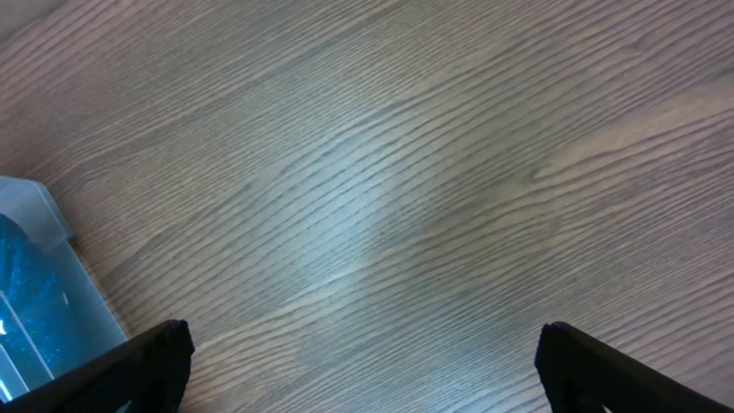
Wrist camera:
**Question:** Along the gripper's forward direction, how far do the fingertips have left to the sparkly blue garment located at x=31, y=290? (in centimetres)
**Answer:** about 18.4 centimetres

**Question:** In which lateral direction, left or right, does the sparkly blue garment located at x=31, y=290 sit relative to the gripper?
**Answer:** left

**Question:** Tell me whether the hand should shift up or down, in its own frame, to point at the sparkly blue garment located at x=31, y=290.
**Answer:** down

